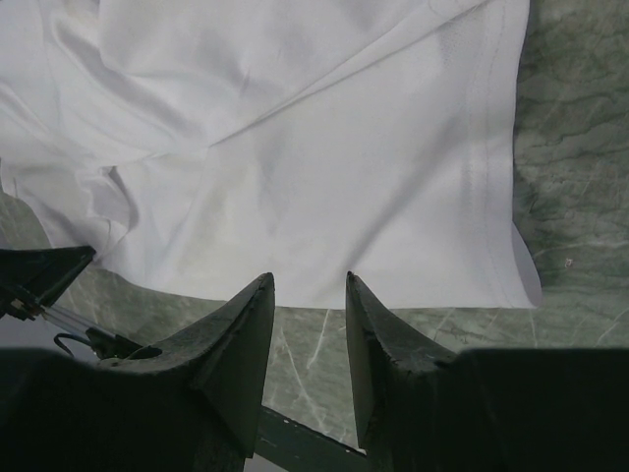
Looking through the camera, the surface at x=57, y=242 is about 52 cm away.
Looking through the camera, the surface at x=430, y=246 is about 22 cm away.
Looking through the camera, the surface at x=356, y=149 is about 22 cm away.
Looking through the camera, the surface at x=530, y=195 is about 18 cm away.
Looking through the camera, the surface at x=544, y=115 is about 16 cm away.
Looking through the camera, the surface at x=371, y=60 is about 19 cm away.
